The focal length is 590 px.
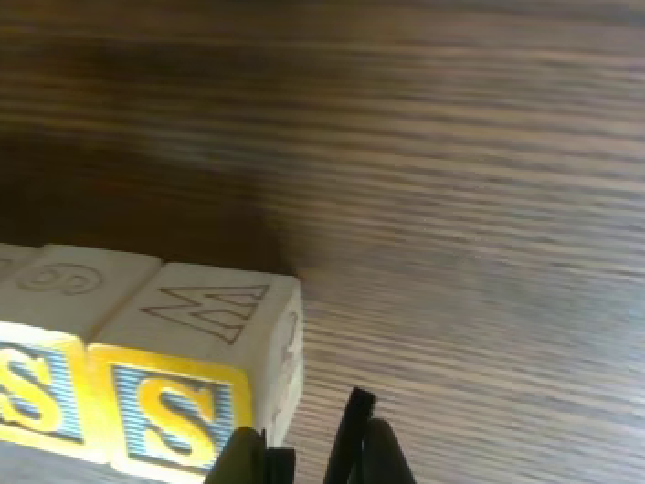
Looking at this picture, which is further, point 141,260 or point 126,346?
point 141,260

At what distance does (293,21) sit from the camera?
0.323 ft

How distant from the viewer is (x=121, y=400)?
0.101 m

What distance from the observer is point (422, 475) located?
0.437ft

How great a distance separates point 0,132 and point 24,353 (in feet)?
0.163

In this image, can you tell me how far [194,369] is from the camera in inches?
3.69

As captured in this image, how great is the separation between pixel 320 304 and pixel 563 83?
0.059 m

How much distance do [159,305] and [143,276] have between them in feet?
0.042

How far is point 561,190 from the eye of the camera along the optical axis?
100 mm

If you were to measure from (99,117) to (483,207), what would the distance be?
0.074 m

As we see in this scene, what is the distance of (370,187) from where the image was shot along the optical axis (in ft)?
0.353

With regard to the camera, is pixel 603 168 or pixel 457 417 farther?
pixel 457 417

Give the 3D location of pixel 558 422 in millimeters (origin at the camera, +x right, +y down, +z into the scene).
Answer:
(46, 35, 119)

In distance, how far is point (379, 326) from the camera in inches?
4.70

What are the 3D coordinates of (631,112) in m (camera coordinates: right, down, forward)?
(0.046, -0.020, 0.093)

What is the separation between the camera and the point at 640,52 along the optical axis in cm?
9.0

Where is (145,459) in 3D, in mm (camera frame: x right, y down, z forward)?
(-32, 40, 106)

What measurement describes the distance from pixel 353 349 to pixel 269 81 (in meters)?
0.056

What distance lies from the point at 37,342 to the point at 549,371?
0.094 meters

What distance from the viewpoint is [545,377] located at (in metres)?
0.115
